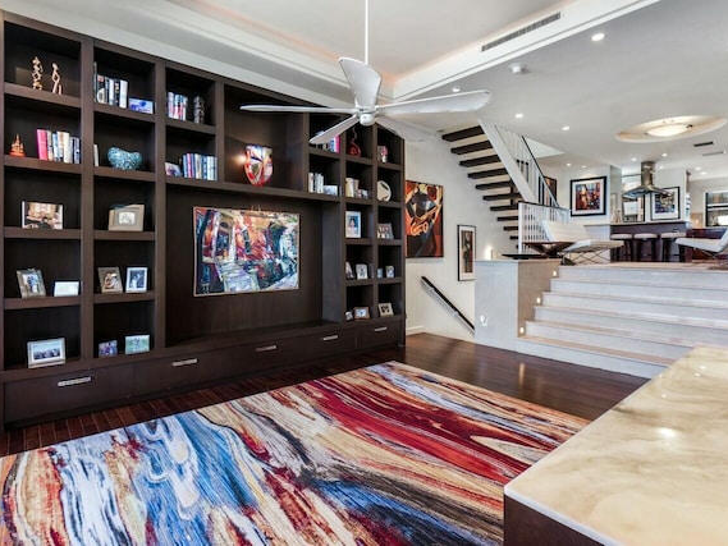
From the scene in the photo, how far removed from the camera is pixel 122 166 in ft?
11.7

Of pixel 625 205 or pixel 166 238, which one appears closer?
pixel 166 238

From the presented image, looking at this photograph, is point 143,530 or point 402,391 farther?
point 402,391

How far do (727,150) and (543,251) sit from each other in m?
6.44

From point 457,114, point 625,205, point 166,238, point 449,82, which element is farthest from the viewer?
point 625,205

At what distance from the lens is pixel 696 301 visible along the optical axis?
4498 millimetres

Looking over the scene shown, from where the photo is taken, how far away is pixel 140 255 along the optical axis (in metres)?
3.85

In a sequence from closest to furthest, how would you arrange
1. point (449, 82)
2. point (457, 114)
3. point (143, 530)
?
point (143, 530)
point (449, 82)
point (457, 114)

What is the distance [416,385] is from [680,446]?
3.16 metres

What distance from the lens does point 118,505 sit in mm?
2102

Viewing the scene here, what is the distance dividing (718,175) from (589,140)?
7.77 metres

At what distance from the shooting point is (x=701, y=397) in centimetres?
103

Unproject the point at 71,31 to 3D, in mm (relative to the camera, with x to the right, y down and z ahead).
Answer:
(-2323, -1919, 3271)

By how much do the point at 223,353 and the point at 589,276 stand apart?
16.1ft

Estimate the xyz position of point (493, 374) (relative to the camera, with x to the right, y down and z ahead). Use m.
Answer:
(1.37, 1.07, 4.23)

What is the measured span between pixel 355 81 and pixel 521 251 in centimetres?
506

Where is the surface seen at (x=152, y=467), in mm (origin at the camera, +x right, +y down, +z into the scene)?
(-1263, 1166, 2456)

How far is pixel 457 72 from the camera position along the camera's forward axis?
462 centimetres

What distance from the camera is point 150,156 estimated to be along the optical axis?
379 cm

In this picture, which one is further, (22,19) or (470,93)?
(22,19)

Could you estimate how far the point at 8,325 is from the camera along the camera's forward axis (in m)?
3.28

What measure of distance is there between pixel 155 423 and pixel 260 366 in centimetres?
125

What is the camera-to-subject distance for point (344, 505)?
207 cm
